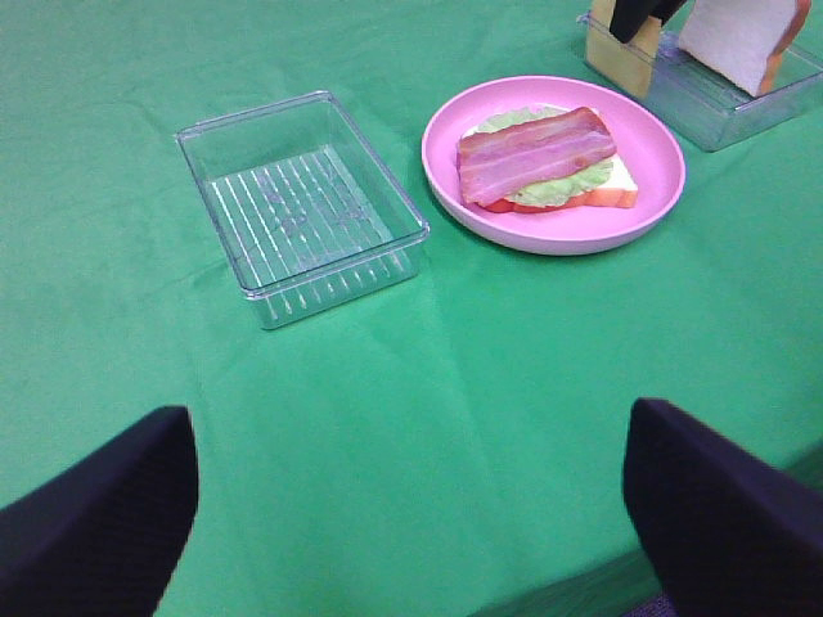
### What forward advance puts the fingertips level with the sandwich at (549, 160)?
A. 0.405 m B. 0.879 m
A. 0.405 m

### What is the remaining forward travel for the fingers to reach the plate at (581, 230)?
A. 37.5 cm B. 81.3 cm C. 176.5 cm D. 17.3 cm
A. 37.5 cm

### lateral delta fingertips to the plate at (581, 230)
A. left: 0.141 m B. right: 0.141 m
B. right: 0.141 m

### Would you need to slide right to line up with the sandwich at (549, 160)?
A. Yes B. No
A. Yes

